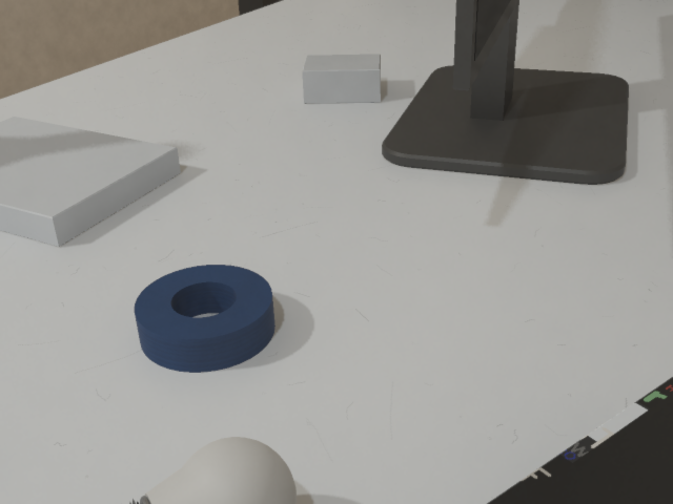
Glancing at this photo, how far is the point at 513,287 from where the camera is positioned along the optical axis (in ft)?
1.428

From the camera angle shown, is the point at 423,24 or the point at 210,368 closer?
the point at 210,368

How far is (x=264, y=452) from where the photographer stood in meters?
0.277

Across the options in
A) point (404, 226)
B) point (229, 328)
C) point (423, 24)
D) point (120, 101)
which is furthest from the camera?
point (423, 24)

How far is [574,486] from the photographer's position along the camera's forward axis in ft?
0.861

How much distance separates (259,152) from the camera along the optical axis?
2.001ft

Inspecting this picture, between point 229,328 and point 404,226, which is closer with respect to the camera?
point 229,328

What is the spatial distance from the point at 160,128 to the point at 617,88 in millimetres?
379

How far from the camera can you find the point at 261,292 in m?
0.404

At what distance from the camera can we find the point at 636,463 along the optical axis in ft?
0.887

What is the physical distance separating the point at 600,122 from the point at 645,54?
22.9 cm

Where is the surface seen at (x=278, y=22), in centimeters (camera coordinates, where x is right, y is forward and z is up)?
(-6.8, 95.2, 26.8)

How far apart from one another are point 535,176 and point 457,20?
0.203 m

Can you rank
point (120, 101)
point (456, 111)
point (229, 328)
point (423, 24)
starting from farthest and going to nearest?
1. point (423, 24)
2. point (120, 101)
3. point (456, 111)
4. point (229, 328)

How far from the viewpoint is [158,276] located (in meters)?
0.457

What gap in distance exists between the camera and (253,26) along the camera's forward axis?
939mm

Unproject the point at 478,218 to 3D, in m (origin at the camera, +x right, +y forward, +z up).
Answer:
(0.088, 0.505, 0.021)

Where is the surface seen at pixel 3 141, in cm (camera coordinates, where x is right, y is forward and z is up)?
(-24.2, 59.2, 8.0)

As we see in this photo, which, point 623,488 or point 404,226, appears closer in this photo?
point 623,488

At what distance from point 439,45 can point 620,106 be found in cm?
25.5

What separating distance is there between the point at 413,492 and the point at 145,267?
225 millimetres

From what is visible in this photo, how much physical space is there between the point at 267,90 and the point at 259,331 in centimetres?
39.5

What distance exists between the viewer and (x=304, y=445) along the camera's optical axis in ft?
1.100
